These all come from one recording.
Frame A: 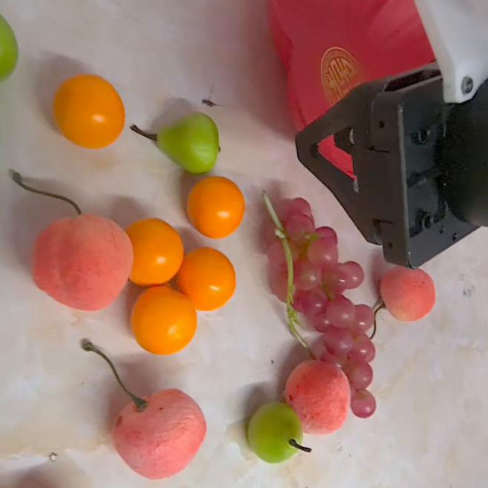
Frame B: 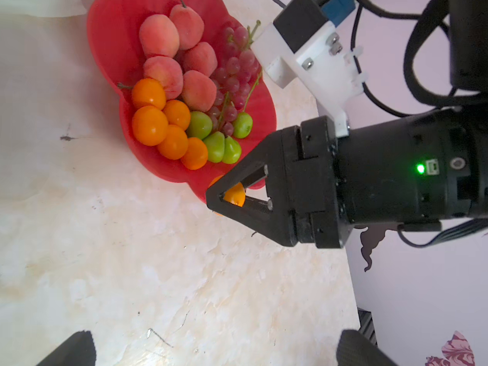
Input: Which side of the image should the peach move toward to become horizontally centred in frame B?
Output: right
